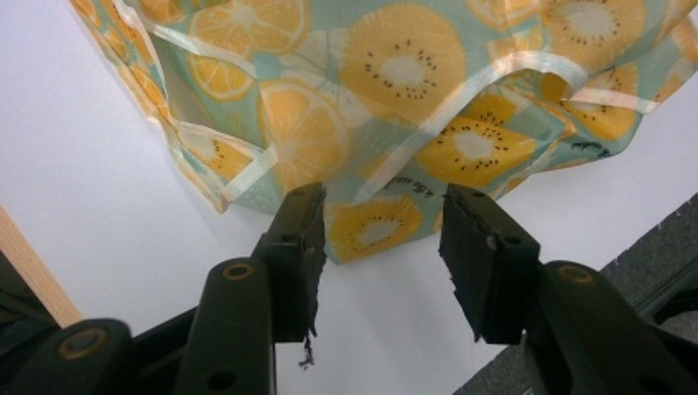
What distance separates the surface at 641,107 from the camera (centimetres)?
roughly 17.8 centimetres
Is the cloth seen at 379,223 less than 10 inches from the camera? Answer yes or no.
yes
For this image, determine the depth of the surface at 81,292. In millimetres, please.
roughly 176 millimetres
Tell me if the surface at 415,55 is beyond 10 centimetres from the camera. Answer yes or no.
yes
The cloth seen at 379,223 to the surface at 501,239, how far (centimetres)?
roughly 9.7 centimetres
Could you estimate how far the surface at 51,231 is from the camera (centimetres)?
roughly 17.4 centimetres
